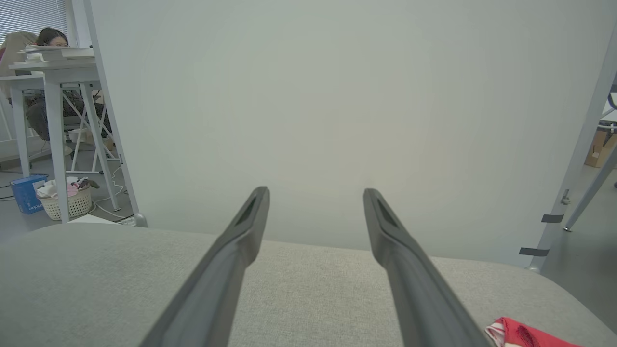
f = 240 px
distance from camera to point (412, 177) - 56.5cm.
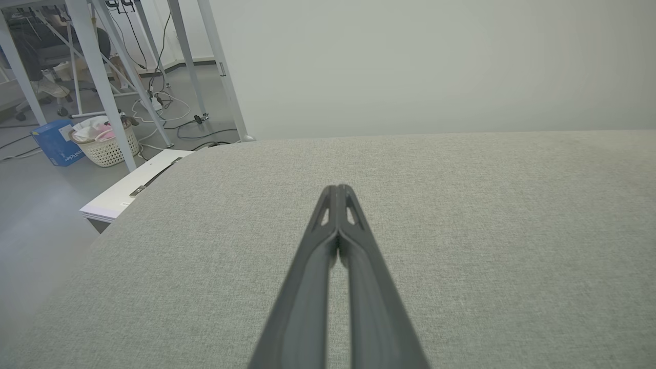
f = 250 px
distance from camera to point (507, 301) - 20.6cm.
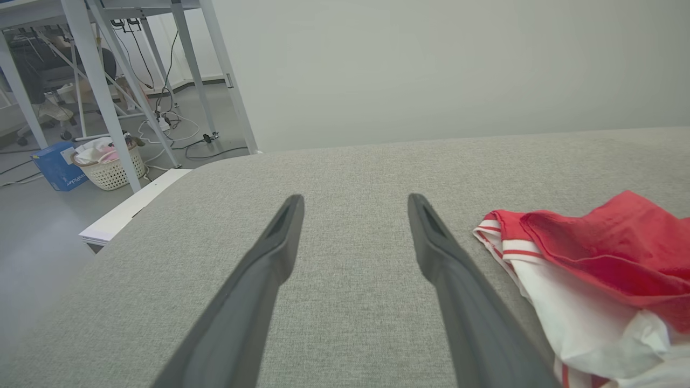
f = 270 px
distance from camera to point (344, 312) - 20.7cm.
